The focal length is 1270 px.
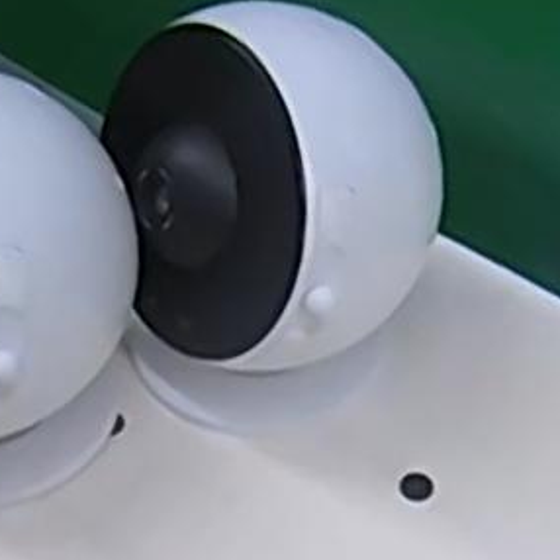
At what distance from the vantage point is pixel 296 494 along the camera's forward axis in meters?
0.394

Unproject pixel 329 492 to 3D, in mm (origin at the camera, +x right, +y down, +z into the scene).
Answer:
(16, 66, 395)

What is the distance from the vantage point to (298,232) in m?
0.341

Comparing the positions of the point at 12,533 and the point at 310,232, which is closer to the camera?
the point at 310,232

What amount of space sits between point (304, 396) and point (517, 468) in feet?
0.238

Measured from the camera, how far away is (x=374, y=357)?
429mm

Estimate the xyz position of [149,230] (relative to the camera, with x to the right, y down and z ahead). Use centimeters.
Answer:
(-3.9, -1.5, 37.7)

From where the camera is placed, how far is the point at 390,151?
0.360 meters

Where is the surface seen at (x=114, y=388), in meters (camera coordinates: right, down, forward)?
(-0.055, 0.036, 0.419)

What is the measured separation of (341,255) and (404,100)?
0.185 ft

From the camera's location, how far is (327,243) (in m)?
0.342

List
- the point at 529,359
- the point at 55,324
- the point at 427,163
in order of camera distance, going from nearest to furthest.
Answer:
the point at 55,324
the point at 427,163
the point at 529,359

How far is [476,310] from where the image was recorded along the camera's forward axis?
1.460ft

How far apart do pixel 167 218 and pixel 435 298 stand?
120 mm

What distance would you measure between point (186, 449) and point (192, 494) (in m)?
0.018

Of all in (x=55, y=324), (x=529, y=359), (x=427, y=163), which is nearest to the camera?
(x=55, y=324)

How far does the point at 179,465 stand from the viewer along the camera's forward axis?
1.316 feet

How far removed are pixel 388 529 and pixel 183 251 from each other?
10.5 cm

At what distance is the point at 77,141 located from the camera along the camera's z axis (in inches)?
13.88

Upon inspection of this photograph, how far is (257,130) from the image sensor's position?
1.155 ft

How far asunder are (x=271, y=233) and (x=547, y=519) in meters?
0.125

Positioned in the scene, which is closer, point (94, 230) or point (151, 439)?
point (94, 230)

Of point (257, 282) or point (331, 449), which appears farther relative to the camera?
point (331, 449)
